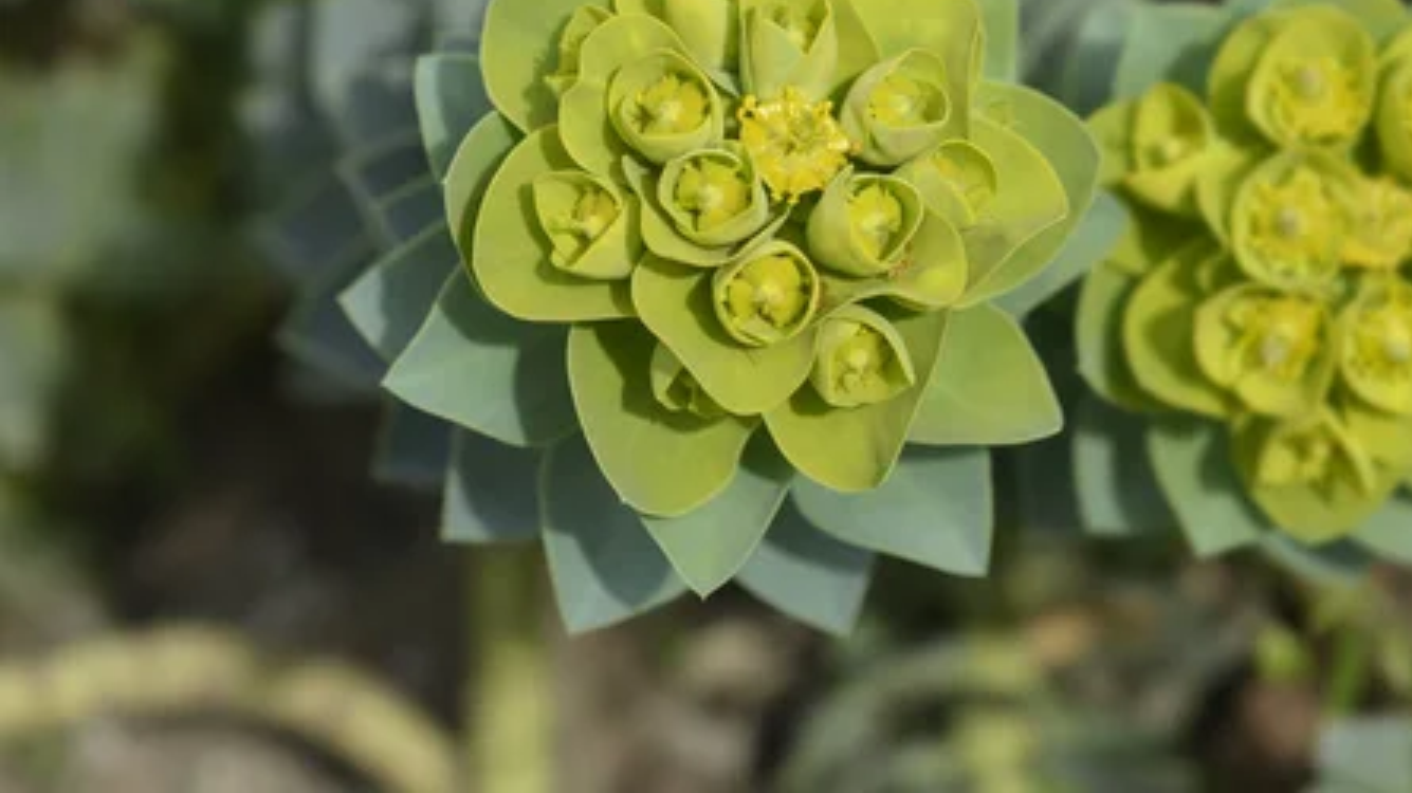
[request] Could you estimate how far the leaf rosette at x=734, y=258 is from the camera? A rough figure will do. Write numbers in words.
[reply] thirty centimetres
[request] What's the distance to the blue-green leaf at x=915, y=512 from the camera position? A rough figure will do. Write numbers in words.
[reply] thirty-three centimetres
